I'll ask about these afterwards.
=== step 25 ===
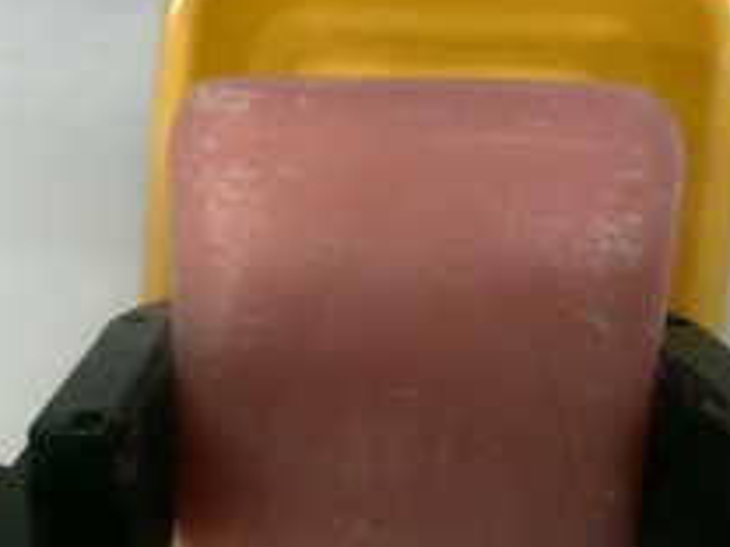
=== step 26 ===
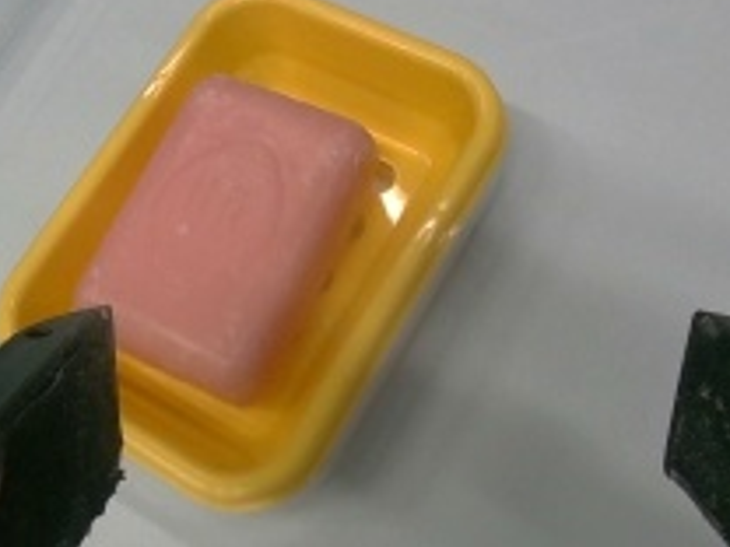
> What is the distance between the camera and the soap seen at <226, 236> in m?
0.184
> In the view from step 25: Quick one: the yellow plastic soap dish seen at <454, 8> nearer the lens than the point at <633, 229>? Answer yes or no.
No.
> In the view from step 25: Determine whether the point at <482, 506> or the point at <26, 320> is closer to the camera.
point at <482, 506>
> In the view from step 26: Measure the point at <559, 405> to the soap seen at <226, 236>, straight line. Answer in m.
0.098
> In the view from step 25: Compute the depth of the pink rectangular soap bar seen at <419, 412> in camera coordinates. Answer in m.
0.079
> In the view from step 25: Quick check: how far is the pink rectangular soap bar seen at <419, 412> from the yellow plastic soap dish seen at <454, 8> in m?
0.085
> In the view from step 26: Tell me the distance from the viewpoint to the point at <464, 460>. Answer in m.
0.201
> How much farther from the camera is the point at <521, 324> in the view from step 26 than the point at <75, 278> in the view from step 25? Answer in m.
0.050
